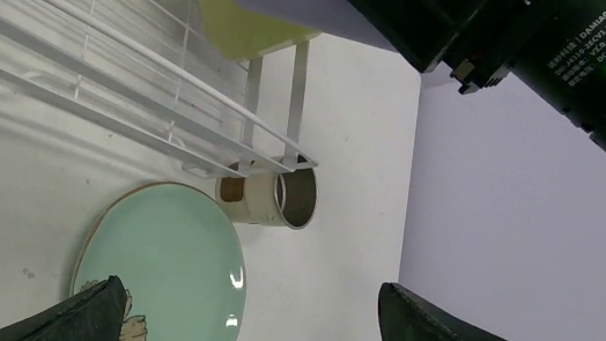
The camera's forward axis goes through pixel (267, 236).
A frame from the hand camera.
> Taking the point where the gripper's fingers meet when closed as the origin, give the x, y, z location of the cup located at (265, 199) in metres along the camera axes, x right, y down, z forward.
(0.004, -0.054, 0.290)
